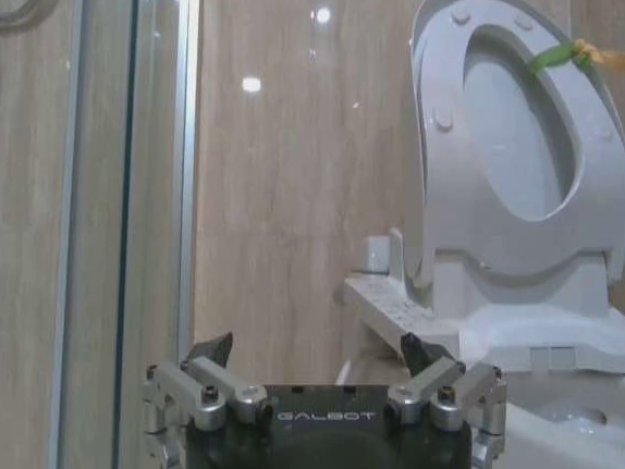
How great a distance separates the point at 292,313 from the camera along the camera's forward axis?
34.94 inches

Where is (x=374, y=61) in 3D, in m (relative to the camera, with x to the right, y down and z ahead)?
(0.169, -0.363, 0.982)

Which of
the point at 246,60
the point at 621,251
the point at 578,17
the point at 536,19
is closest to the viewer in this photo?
the point at 621,251

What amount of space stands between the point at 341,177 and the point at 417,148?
0.369 meters

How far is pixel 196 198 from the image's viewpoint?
0.870 metres

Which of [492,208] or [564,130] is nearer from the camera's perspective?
[492,208]

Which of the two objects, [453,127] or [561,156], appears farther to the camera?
[561,156]

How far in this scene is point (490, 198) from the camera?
1.911 ft

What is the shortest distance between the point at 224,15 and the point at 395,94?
48.4 cm

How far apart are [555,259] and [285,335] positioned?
1.888ft

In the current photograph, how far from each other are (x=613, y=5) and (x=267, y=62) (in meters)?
0.953

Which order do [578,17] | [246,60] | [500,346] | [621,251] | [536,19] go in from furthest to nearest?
1. [578,17]
2. [246,60]
3. [536,19]
4. [621,251]
5. [500,346]

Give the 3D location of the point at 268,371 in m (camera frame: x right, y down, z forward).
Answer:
(-0.110, 0.251, 0.868)

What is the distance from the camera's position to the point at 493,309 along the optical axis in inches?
24.48

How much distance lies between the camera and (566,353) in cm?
57.9

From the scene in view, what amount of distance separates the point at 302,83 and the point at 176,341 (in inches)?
23.01

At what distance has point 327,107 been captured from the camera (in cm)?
94.9

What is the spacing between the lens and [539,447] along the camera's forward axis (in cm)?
35.7

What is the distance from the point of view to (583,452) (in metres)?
0.332

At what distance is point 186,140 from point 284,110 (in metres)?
0.260

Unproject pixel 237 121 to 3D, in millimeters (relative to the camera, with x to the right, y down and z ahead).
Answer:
(-195, -222, 908)

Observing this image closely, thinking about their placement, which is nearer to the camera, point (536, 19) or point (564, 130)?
point (564, 130)

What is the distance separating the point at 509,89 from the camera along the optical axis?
2.353 ft
